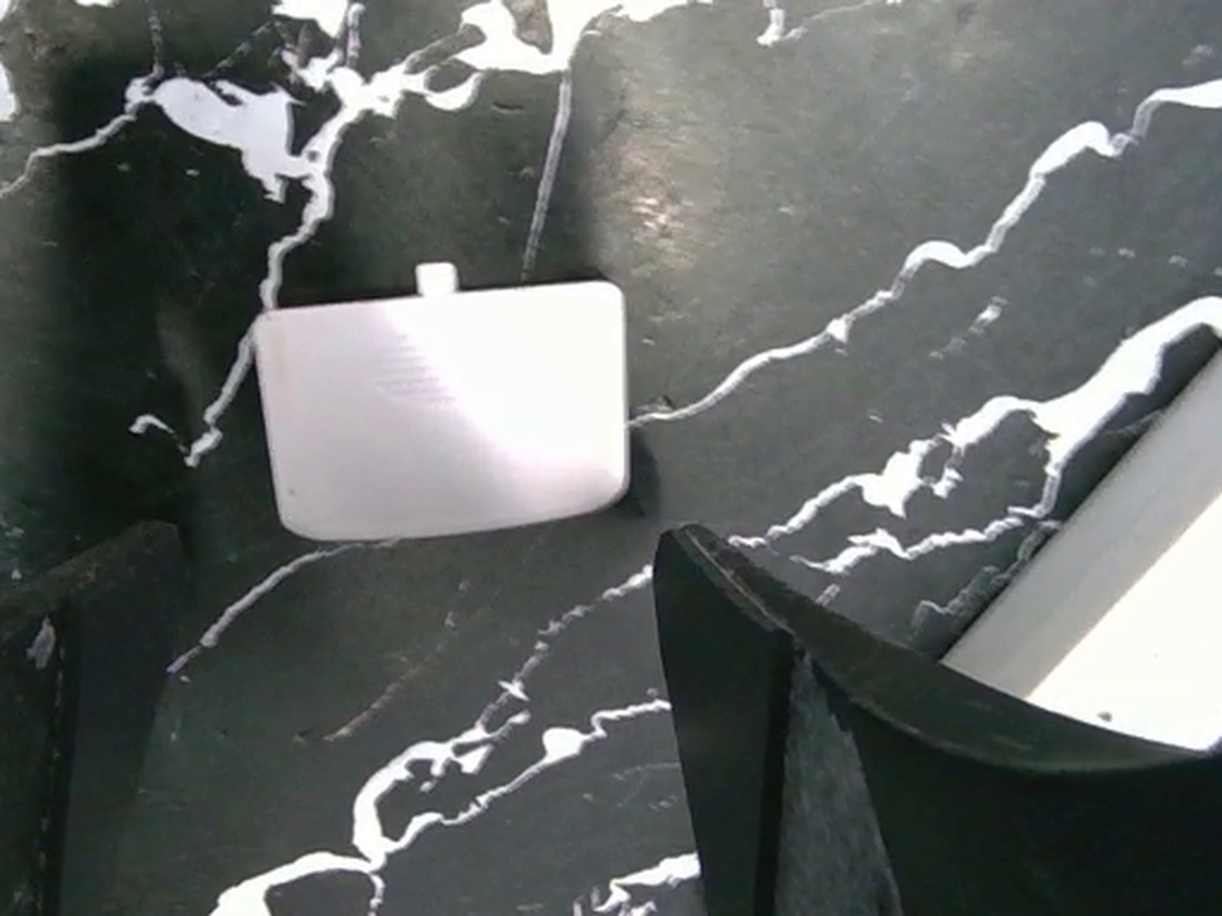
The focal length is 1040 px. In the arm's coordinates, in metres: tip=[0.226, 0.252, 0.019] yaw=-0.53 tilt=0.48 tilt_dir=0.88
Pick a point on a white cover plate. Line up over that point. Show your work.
White cover plate: pixel (443, 407)
Spot straight below the gripper: (410, 541)
Error right in the picture ≈ 0.004 m
Error up in the picture ≈ 0.020 m
Picture right, in the arm's axes = (cos(yaw), sin(yaw)) = (cos(-0.53), sin(-0.53)) = (0.863, -0.506)
Picture up, in the arm's axes = (-sin(yaw), cos(yaw)) = (0.506, 0.863)
Move = error right × picture right + error up × picture up = 0.004 × (0.863, -0.506) + 0.020 × (0.506, 0.863) = (0.014, 0.015) m
Goal = tip + move = (0.226, 0.252) + (0.014, 0.015) = (0.240, 0.267) m
Length of the move = √(0.014² + 0.015²) = 0.021 m
Lined up already (within 0.02 m)? 0.021 ≥ 0.02, so no
